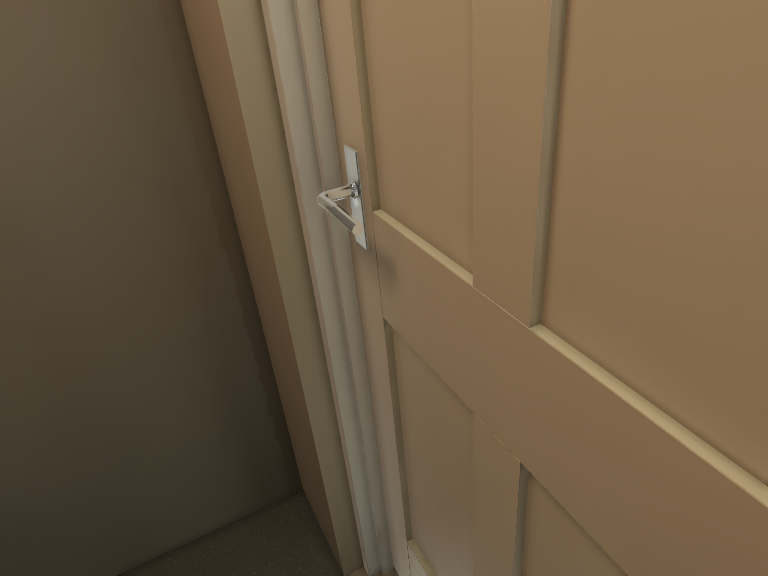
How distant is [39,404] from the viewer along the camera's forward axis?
111.0cm

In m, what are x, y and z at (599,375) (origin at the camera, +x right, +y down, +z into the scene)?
(0.173, 0.070, 0.437)

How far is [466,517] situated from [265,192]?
58.0 cm

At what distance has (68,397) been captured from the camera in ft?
3.711

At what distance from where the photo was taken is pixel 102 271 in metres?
1.051

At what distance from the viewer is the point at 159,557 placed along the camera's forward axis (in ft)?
4.707

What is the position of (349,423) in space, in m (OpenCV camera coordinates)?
(-0.068, 0.267, 1.071)

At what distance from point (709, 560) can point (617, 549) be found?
0.346 feet

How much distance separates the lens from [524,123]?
41.7cm

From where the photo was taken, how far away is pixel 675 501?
0.396 metres

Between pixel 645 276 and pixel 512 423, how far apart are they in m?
0.259

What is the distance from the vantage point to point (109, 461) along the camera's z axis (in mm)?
1243

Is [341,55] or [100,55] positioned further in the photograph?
[100,55]

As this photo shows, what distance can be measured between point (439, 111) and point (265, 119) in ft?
1.060

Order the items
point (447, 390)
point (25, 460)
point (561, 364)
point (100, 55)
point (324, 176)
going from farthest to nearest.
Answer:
point (25, 460), point (100, 55), point (324, 176), point (447, 390), point (561, 364)

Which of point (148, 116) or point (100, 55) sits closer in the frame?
point (100, 55)

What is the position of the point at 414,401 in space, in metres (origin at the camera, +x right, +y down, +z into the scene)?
(0.049, 0.184, 0.878)

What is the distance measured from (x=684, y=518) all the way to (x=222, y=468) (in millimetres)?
1232

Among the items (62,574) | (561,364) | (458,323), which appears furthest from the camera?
(62,574)

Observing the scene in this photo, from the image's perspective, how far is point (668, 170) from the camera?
1.092 feet

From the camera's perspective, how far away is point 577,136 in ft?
1.281

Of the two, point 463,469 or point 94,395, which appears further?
point 94,395

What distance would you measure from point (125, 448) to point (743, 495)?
1245 mm
